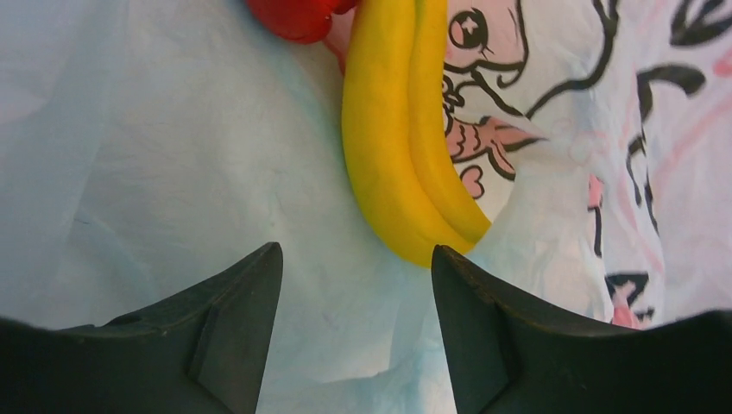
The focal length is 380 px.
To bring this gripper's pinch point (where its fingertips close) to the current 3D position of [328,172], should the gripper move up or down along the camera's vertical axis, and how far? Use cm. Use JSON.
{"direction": "up", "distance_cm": 3.7}

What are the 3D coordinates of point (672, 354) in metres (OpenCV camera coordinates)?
(0.032, 0.015, 0.039)

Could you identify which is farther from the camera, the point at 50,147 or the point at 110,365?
the point at 50,147

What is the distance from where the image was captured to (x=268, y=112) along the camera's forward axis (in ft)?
0.60

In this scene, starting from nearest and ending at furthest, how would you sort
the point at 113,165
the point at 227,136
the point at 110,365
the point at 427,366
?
the point at 110,365, the point at 113,165, the point at 227,136, the point at 427,366

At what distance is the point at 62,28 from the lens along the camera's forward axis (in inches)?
5.07

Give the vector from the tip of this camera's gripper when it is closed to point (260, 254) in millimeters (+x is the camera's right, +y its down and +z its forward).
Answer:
(-32, -2, -22)

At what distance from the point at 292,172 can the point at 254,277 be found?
89 millimetres

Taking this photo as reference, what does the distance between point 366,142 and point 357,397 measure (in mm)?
150

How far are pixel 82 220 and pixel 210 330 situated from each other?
8.8 cm

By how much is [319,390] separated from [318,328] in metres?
0.03

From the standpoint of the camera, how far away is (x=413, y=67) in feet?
0.57

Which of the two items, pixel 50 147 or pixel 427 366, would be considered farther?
pixel 427 366

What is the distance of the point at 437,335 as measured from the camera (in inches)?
10.92

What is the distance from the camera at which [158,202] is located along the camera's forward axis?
14.8cm

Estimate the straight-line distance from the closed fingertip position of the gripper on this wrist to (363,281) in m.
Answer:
0.08

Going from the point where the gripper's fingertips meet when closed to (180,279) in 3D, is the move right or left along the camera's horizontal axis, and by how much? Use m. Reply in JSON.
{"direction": "left", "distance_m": 0.072}

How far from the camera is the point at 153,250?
147 mm

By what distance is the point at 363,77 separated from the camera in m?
0.17

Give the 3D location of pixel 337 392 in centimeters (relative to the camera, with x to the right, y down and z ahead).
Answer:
(-1.4, 10.5, 21.2)

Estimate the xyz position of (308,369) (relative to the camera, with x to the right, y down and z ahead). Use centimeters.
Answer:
(-2.9, 8.6, 19.7)

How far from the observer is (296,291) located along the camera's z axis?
0.635 ft

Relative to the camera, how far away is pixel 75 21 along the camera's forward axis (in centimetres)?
13.1

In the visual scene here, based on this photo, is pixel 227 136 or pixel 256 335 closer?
pixel 256 335

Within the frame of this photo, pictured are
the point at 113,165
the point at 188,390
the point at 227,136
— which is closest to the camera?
the point at 188,390

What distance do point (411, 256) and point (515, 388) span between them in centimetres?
13.2

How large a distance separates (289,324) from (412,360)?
0.358ft
